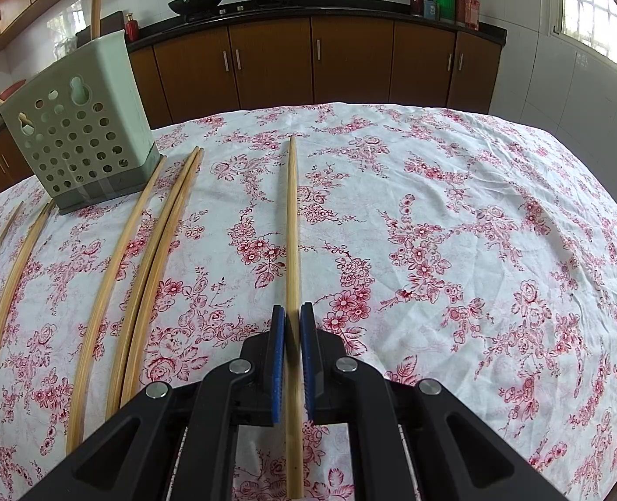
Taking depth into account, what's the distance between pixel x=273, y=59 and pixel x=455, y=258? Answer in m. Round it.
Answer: roughly 1.28 metres
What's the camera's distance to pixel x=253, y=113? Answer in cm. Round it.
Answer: It's 29 centimetres away.
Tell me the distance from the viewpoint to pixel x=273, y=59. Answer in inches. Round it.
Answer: Somewhere near 40 inches.
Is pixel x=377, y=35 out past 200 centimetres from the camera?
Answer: no
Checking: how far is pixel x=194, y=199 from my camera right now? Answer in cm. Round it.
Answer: Roughly 19 centimetres from the viewpoint.
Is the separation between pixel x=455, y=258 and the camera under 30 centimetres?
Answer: yes
